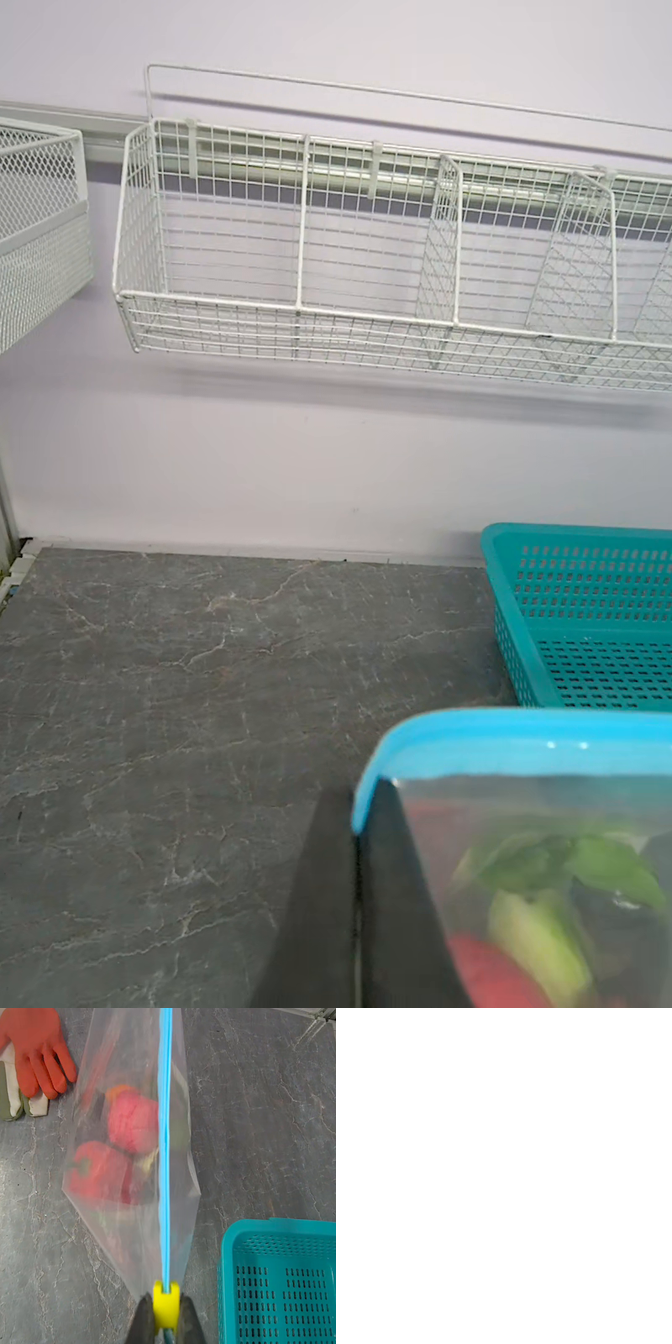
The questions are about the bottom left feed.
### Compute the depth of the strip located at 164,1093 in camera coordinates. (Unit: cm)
About 10.3 centimeters from the camera.

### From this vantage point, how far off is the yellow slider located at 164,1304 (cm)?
It's 8.9 centimeters away.

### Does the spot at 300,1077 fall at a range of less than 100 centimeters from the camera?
yes

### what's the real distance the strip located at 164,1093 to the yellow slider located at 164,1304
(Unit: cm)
I'd say 6.9 centimeters.

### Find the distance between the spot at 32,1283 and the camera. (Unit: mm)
Looks like 355 millimeters.

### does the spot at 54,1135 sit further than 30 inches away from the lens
no

